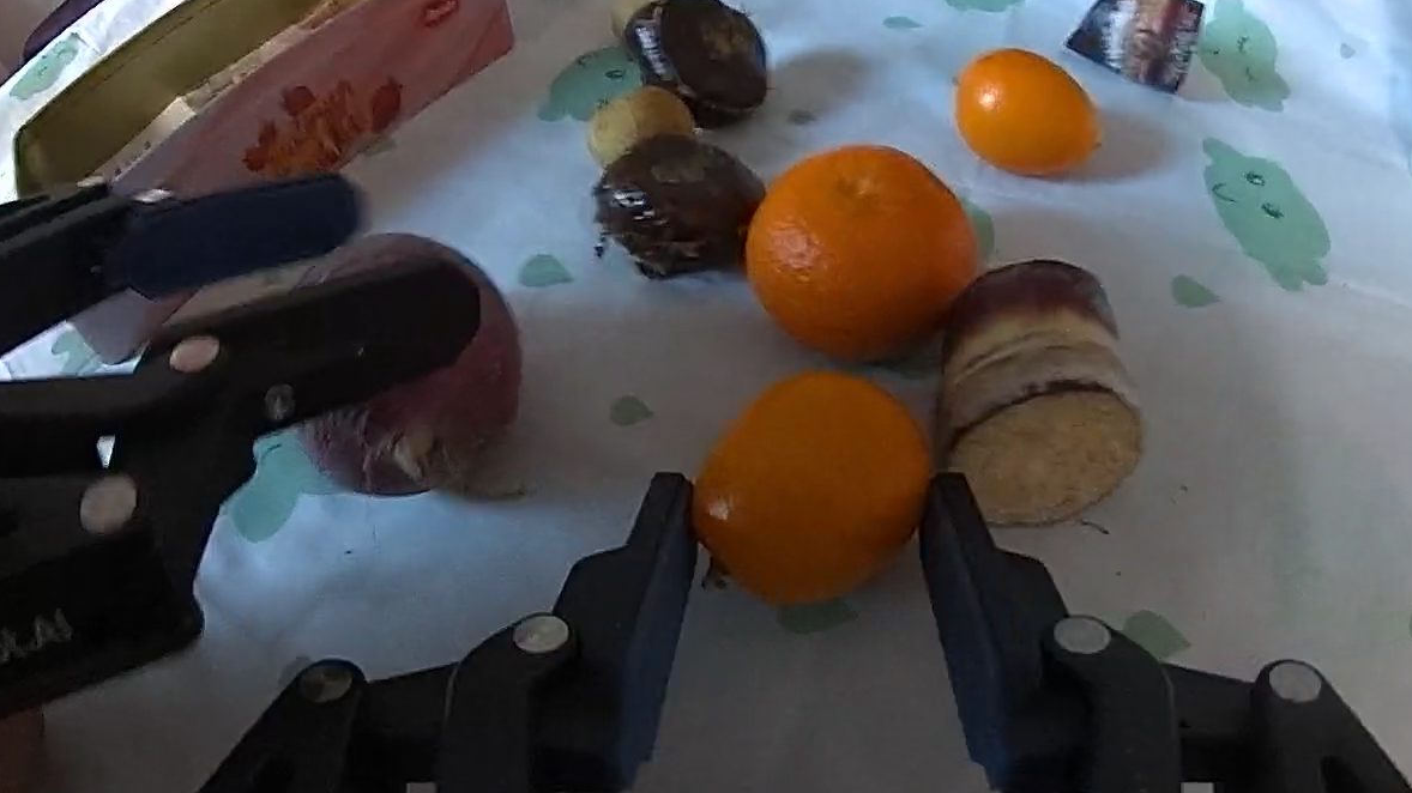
Ignore everything else; how wide is the orange near (810, 488)? Answer in centimetres. No need to be exact.
Answer: 4cm.
please estimate depth for the orange near (810, 488)
Answer in centimetres. No need to be exact.
Answer: 10cm.
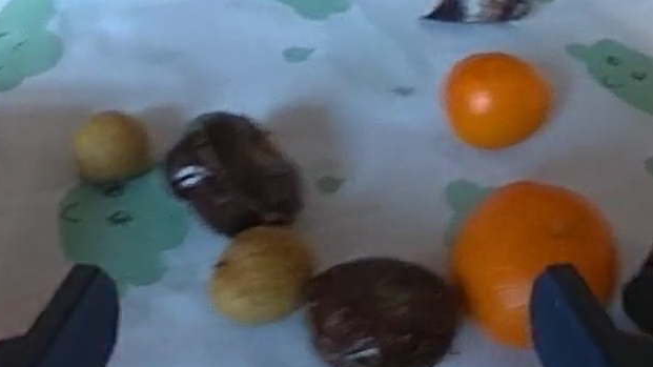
Ignore everything else; how wide is the small tan fruit near (262, 276)? Answer in centimetres. No need to be exact.
Answer: 2cm.
please estimate depth for the small tan fruit near (262, 276)
Answer in centimetres. No need to be exact.
Answer: 16cm.
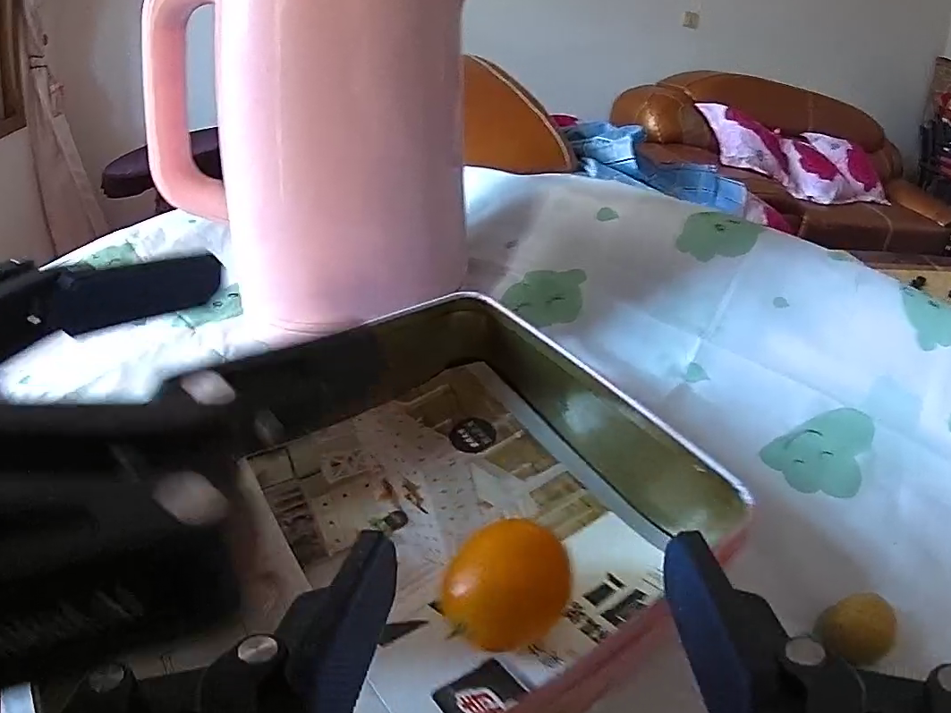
please estimate depth for the yellowish fruit near (856, 629)
Answer in centimetres. No need to be exact.
Answer: 15cm.
